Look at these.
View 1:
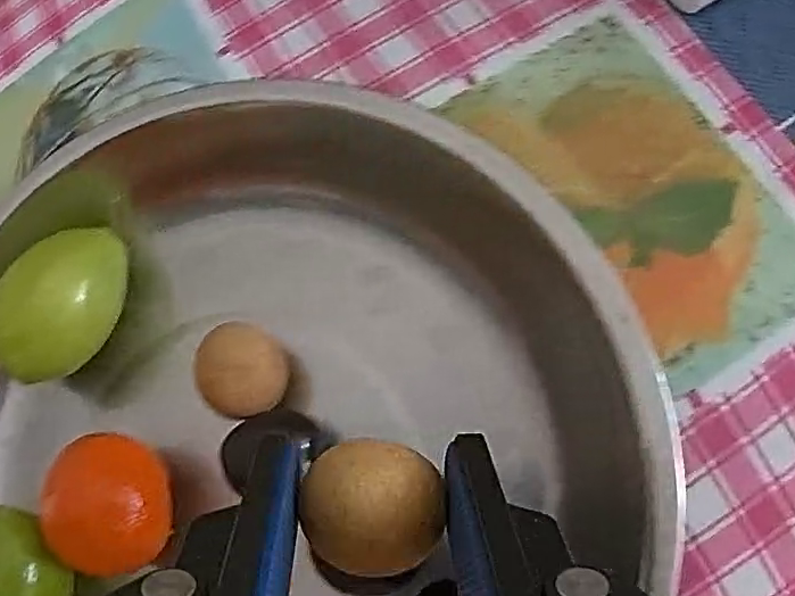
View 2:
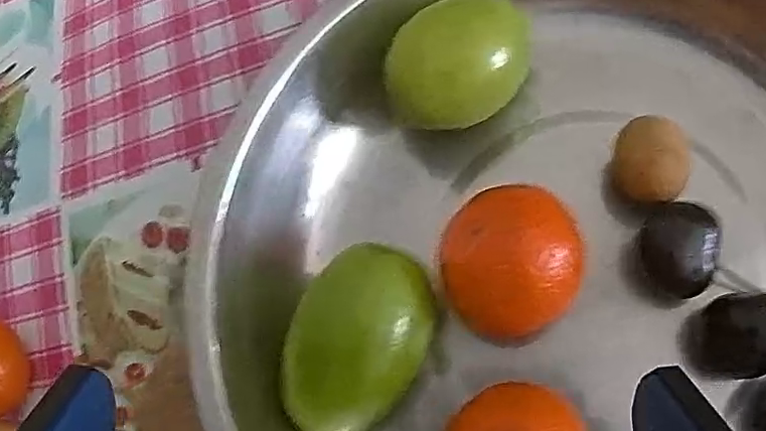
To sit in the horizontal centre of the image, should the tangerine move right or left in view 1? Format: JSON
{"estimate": "right"}
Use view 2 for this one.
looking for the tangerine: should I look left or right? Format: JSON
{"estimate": "right"}
